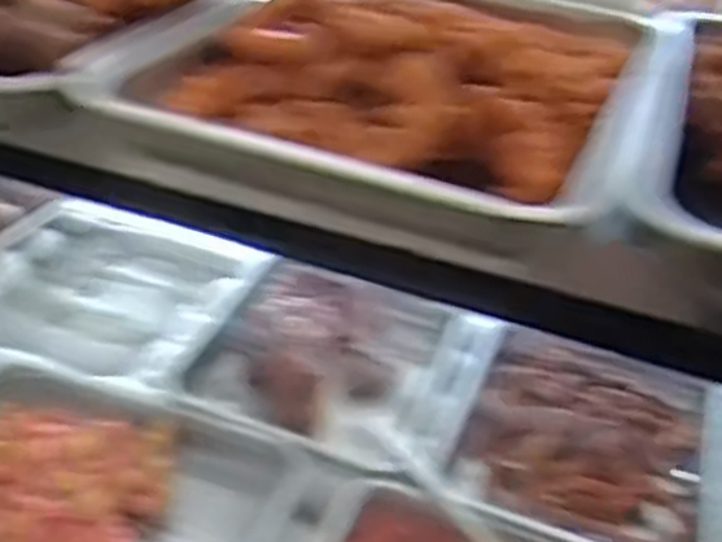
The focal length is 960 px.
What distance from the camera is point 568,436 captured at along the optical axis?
1131mm

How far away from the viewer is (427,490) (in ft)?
3.230

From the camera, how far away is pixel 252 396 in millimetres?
1165

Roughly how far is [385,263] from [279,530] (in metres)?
0.448

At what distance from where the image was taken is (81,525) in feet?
2.824

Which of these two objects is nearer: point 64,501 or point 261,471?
point 64,501

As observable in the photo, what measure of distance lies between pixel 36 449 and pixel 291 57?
1.733 ft

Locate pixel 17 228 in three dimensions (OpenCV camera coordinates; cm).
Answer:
(-49.2, -6.1, 132.9)

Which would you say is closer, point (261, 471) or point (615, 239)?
point (615, 239)

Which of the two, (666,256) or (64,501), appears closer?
(666,256)

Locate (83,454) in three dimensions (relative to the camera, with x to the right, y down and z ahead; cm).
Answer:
(-28.2, 18.7, 94.8)

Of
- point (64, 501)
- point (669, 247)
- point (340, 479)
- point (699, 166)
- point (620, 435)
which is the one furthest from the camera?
point (620, 435)

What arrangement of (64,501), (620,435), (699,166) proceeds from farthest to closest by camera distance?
(620,435) > (64,501) > (699,166)

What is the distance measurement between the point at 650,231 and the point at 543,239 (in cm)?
5.5

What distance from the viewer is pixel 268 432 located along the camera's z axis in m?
1.008

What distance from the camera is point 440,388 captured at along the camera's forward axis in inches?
46.67

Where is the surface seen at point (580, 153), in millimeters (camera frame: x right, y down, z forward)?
(117, -63, 536)

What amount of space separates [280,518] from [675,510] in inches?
17.42

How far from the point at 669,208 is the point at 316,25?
0.256m

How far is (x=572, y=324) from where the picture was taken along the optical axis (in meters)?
0.573

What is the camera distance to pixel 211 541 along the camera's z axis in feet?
3.034

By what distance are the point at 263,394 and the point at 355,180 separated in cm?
70.5

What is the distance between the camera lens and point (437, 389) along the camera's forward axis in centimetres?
118.7
